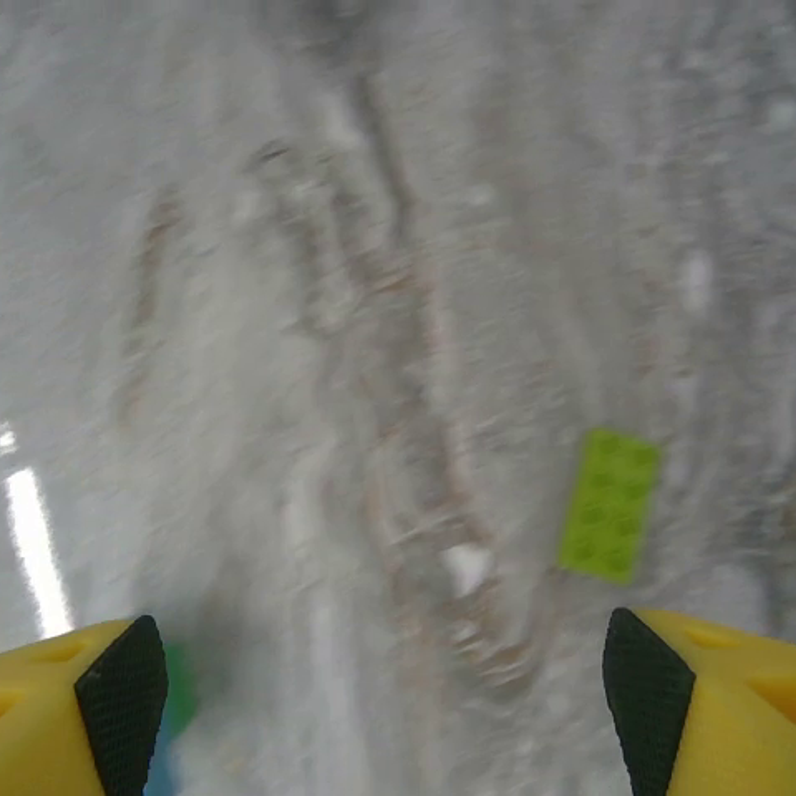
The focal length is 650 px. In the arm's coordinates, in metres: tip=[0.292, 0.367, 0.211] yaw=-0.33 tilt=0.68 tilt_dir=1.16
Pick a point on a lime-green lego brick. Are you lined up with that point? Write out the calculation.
Lime-green lego brick: at (602, 538)
Spot straight below the gripper: (353, 587)
Error right in the image: about 0.109 m
Error up in the image: about 0.019 m
Image right, in the arm's axes = (cos(yaw), sin(yaw)) = (cos(-0.33), sin(-0.33)) = (0.946, -0.324)
Image up, in the arm's axes = (-sin(yaw), cos(yaw)) = (0.324, 0.946)
Move = error right * image right + error up * image up = 0.109 * (0.946, -0.324) + 0.019 * (0.324, 0.946) = (0.109, -0.017) m
Goal = tip + move = (0.292, 0.367) + (0.109, -0.017) = (0.401, 0.350) m
Distance to move = sqrt(0.109^2 + (-0.017)^2) = 0.110 m
Lined up (within 0.02 m)? 0.110 >= 0.02, so no
